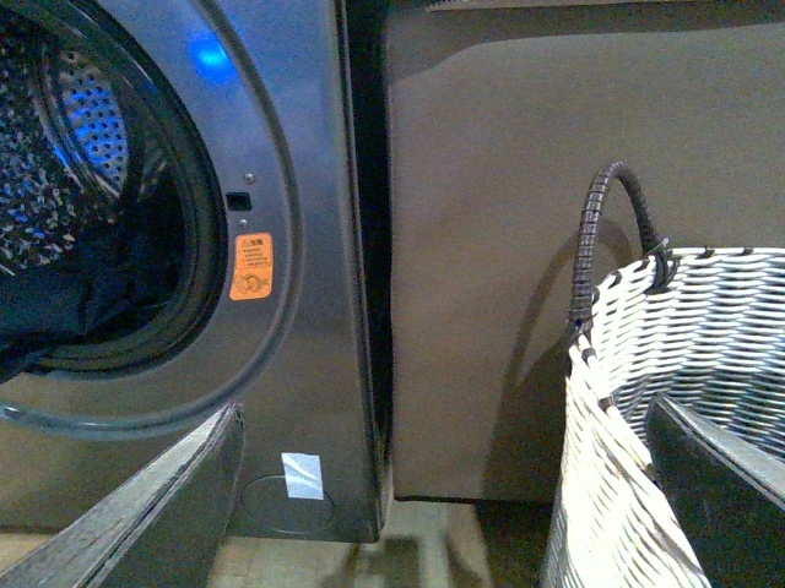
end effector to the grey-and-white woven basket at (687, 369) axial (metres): 0.236
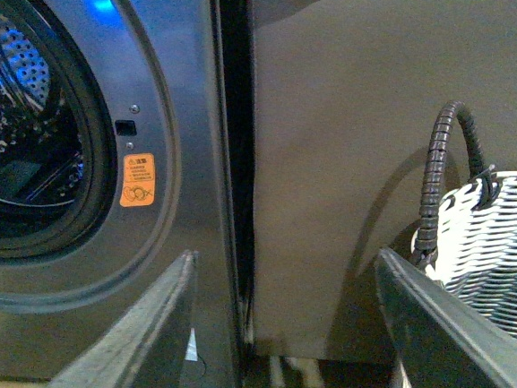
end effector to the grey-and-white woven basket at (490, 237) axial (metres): 0.194
